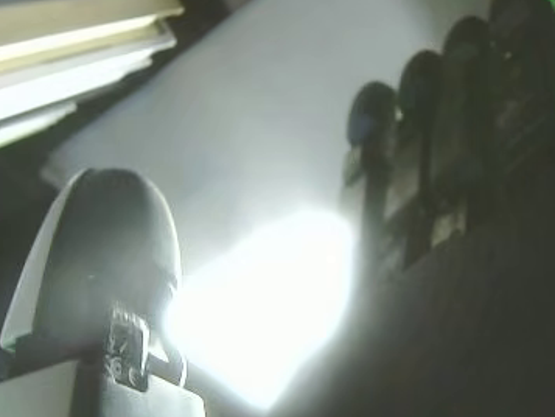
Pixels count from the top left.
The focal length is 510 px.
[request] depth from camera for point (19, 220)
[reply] Roughly 714 millimeters.
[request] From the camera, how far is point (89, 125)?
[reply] 608 millimeters, roughly.
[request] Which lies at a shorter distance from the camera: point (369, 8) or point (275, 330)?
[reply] Point (369, 8) is nearer.
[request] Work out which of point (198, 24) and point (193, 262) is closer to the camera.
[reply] Point (198, 24) is nearer the lens.
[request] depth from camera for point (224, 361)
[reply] 695 millimeters, roughly.
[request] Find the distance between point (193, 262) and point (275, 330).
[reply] It's about 124 millimeters.
